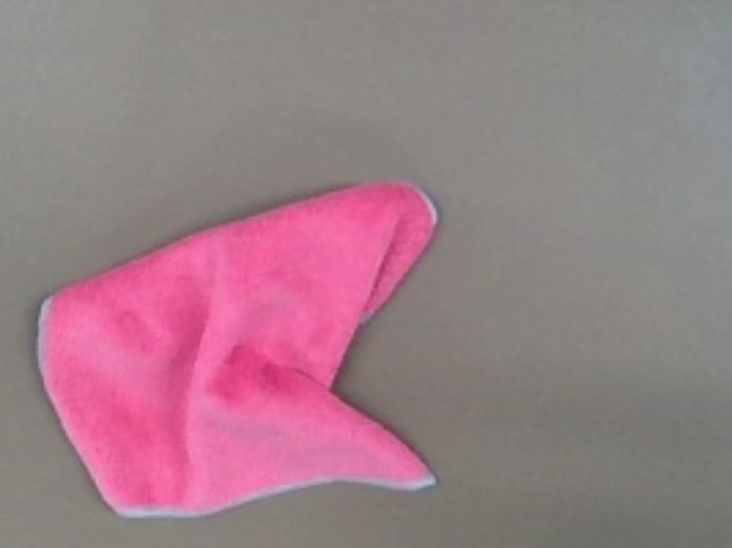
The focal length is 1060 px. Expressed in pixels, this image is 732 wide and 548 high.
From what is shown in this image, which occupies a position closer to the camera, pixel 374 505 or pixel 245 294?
pixel 245 294

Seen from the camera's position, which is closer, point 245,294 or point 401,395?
point 245,294

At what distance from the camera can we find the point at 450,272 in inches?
22.91

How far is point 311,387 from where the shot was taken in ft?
1.87

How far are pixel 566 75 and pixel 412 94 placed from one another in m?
0.08

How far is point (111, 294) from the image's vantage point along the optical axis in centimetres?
55.9

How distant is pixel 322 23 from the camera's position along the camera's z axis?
55.5cm

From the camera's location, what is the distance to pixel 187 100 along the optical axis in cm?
55.5

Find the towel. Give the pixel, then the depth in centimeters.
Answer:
[237,363], 56.3 centimeters

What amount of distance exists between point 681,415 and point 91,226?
0.34 metres

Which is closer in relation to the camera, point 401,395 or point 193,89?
point 193,89

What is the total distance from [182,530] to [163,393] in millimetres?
80

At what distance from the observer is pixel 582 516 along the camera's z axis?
60.9 centimetres

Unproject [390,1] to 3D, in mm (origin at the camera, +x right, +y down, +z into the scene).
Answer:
(12, -145, 556)

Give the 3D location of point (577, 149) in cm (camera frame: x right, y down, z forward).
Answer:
(11.3, -6.8, 57.8)

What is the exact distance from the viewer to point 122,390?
57.0 cm

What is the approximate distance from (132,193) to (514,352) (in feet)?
0.74

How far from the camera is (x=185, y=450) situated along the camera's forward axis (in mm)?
579
